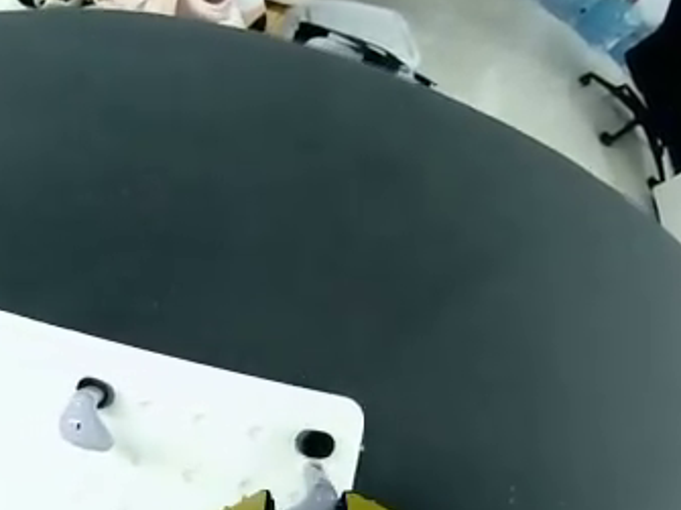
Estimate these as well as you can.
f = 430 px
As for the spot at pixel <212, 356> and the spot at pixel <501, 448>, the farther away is the spot at pixel <501, 448>.
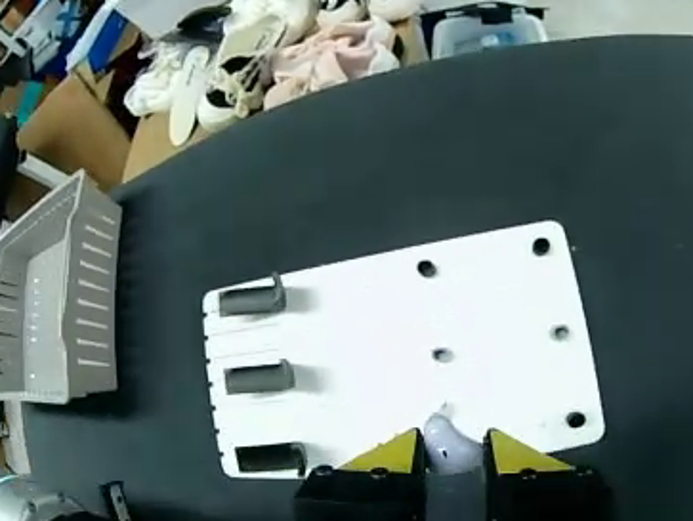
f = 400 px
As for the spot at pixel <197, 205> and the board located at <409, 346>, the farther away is the spot at pixel <197, 205>.
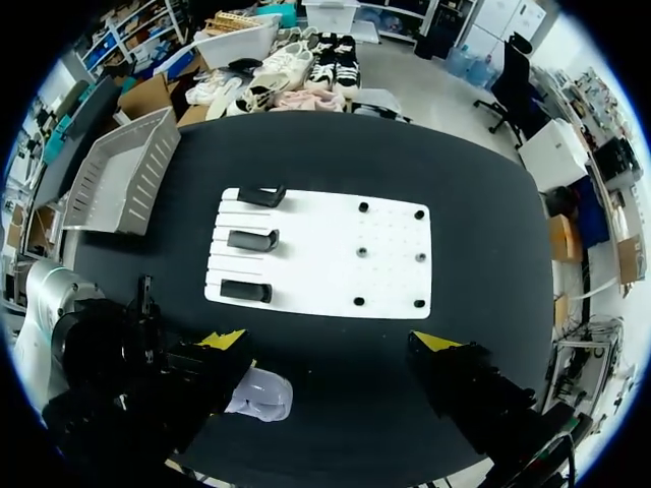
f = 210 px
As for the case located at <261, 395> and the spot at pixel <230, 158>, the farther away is the spot at pixel <230, 158>.
